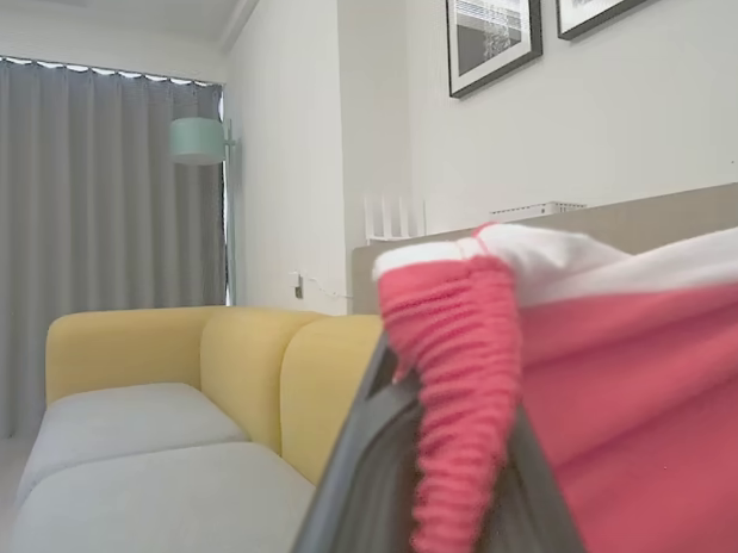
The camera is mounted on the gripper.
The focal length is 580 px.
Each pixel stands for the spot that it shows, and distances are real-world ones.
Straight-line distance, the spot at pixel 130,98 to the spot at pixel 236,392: 2.39 m.
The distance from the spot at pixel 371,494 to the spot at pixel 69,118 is 3.96 m.
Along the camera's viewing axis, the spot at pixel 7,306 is 3.35 m out.
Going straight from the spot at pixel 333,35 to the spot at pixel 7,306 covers 2.44 m.
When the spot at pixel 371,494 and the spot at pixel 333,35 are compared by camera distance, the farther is the spot at pixel 333,35.
